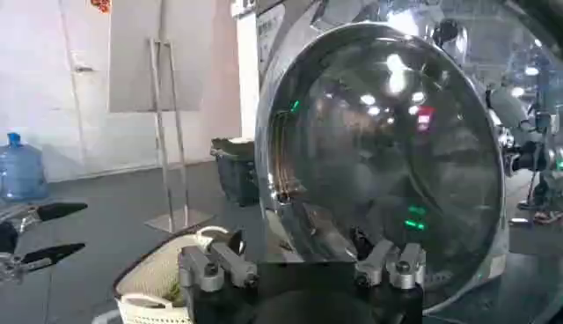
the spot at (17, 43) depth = 2.45 meters.
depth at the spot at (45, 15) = 2.53 meters.
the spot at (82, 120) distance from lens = 2.71 meters.
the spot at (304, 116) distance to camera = 0.64 meters.
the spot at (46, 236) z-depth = 1.51 meters.
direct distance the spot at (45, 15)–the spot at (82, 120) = 0.94 meters.
